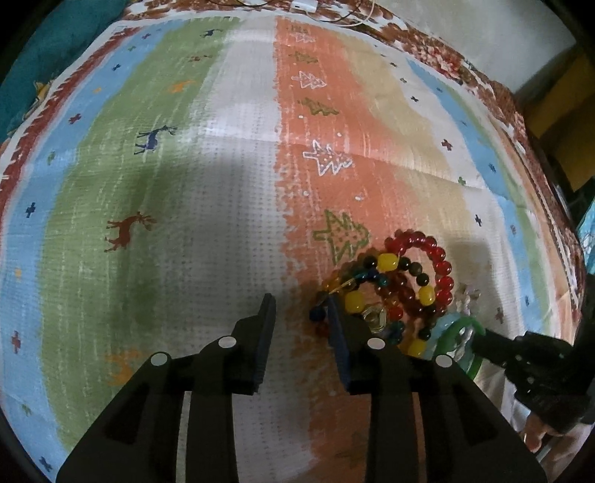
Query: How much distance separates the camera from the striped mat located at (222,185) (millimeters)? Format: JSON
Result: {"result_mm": 141}
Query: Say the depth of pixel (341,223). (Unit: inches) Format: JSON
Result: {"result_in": 6.1}
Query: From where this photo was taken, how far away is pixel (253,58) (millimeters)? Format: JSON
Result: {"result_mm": 208}
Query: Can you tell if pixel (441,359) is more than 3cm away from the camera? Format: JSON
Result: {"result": true}
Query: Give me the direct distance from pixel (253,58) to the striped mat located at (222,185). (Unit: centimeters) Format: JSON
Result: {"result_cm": 20.5}
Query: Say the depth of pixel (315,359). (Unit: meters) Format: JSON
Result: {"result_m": 0.119}
